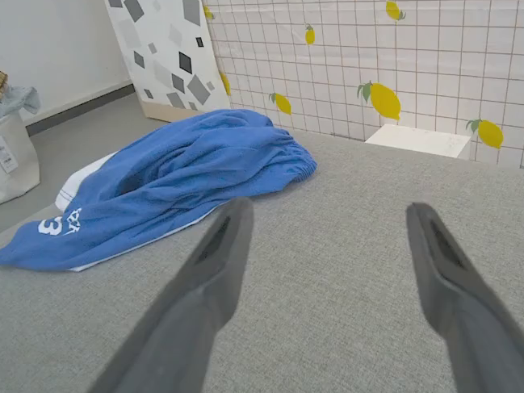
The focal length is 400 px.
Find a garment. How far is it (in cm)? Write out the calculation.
Location: (215, 157)
Edges: (9, 243), (286, 132)
Apparent span = sqrt((286 - 9)**2 + (243 - 132)**2) = 298 px
True span ~ 27.7 cm
Distance = focal length * true span / apparent span = 400 * 27.7 / 298 = 37.2 cm
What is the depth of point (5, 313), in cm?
30.7
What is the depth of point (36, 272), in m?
0.35
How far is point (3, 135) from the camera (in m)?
1.23
